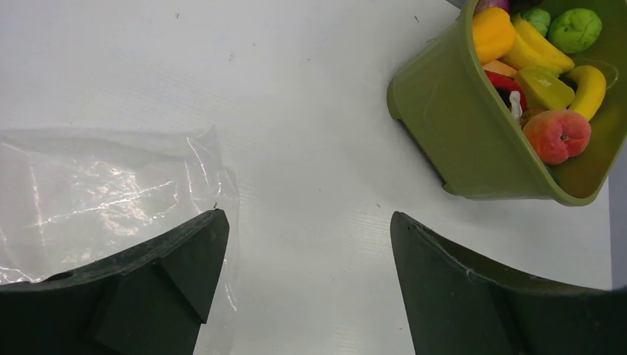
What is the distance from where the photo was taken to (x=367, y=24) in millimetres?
487

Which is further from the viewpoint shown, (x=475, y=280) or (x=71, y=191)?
(x=71, y=191)

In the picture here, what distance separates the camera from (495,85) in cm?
47.4

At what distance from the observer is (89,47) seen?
12.95 inches

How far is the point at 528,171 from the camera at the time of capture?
35.3 centimetres

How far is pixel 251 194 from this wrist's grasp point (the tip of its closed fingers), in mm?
239

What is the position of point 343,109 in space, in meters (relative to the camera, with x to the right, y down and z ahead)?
(0.036, -0.101, 0.447)

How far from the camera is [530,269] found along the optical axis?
56.0 centimetres

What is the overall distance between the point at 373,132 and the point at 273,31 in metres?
0.192

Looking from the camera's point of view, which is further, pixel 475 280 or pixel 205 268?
pixel 205 268

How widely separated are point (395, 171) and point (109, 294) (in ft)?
1.419

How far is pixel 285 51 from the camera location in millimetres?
422

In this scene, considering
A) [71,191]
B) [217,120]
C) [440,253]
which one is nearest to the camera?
[440,253]

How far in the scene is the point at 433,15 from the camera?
21.64 inches

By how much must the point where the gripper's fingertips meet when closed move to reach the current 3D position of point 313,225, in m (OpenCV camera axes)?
(-0.001, 0.038, 0.254)

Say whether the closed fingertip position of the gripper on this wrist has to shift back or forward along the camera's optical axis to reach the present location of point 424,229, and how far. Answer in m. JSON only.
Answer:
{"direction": "back", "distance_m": 0.030}

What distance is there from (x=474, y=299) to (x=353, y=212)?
1.189 feet

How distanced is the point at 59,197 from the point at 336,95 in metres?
0.335

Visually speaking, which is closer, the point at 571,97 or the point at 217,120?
the point at 217,120

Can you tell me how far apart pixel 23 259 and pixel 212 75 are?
0.258 meters

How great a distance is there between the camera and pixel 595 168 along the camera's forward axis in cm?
41.1

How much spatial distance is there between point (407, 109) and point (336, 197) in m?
0.155

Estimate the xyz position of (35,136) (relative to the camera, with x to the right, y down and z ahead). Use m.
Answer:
(-0.268, -0.043, 0.300)

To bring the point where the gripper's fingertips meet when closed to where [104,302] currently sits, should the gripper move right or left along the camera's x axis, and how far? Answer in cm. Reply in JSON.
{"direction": "left", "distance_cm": 4.1}

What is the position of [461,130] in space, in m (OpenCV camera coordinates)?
(0.175, -0.062, 0.388)

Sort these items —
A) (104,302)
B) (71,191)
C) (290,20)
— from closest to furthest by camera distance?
(104,302)
(71,191)
(290,20)

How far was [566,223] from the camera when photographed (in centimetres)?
62.3
